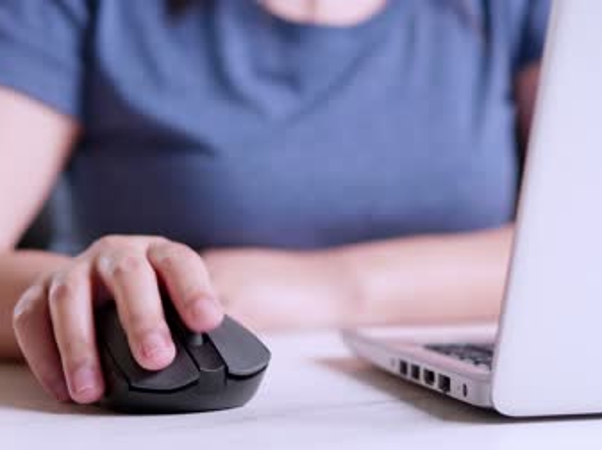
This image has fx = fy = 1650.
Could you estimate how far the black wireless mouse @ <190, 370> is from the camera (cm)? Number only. 68.3
